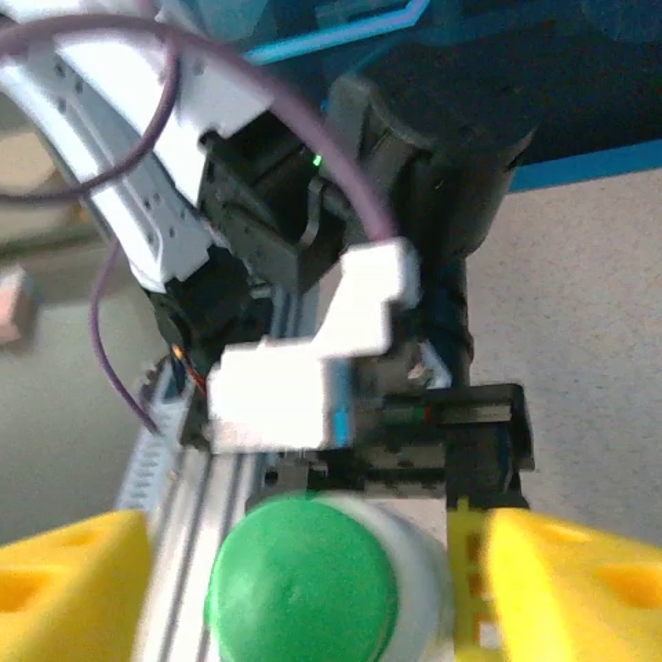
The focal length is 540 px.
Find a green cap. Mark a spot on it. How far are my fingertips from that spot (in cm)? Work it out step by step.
Where the fingertips would meet: at (319, 537), depth ≈ 9.3 cm
Green cap: at (304, 589), depth ≈ 10.5 cm
Ahead = object depth - fingertip depth = 10.5 - 9.3 = 1.2 cm
Right of the fingertips ≈ -0.3 cm
Down from the fingertips ≈ 1.5 cm
Total distance = sqrt(ahead^2 + right^2 + down^2) = sqrt(1.2^2 + (-0.3)^2 + 1.5^2) = 1.9 cm
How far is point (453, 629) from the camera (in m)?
0.150
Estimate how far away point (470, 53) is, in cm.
62.3
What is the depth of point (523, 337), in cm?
50.7
